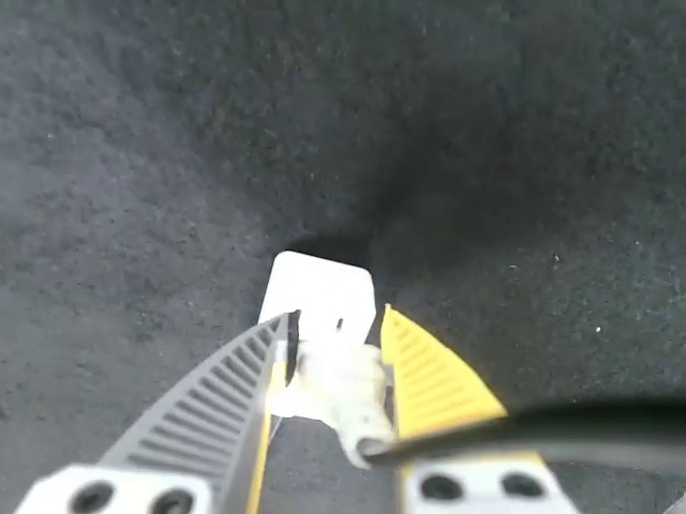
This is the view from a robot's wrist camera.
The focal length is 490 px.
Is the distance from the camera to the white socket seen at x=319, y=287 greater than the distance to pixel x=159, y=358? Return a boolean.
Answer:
false
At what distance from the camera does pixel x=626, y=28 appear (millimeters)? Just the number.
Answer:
116
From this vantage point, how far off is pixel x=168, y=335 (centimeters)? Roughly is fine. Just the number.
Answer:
16
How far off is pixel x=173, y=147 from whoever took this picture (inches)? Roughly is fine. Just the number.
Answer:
5
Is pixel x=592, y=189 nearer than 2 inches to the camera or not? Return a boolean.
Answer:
false
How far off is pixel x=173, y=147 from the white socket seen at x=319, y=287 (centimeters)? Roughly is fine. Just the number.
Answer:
5
